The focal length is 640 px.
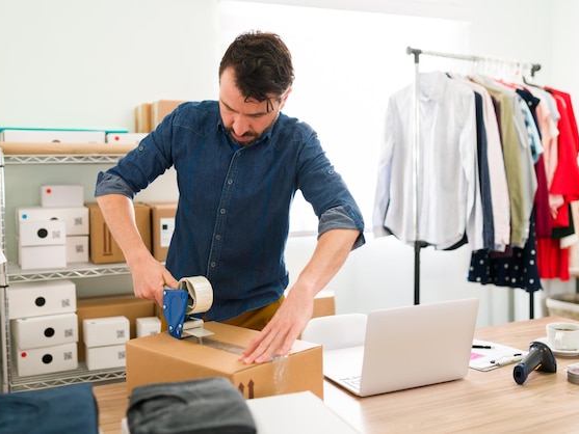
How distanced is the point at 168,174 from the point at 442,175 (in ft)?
4.64

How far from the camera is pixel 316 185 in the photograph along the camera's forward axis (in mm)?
1649

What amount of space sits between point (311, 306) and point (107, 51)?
91.7 inches

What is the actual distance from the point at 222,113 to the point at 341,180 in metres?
0.34

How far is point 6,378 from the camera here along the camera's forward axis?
268 centimetres

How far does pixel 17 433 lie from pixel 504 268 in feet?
10.3

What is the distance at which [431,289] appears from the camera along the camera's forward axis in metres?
4.14

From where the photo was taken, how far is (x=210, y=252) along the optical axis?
169 centimetres

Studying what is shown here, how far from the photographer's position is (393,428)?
131 cm

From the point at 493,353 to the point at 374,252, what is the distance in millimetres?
2135

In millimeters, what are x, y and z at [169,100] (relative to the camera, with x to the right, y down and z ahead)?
(-582, -569, 3092)

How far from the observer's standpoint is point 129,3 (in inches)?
128

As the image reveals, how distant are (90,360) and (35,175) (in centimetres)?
96

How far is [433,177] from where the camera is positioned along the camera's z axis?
10.8 ft

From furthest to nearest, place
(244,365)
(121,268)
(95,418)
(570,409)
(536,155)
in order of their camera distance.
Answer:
(536,155), (121,268), (570,409), (244,365), (95,418)

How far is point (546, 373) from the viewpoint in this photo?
1668 millimetres

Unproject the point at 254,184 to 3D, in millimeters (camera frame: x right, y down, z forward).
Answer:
(-93, -87, 1682)

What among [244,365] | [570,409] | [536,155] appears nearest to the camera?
[244,365]

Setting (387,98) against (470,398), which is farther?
(387,98)

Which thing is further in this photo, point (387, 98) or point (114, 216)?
point (387, 98)

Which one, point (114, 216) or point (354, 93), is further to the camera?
point (354, 93)

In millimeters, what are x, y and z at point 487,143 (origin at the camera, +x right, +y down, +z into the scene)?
(999, -371, 3239)

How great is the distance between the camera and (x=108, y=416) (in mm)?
1336
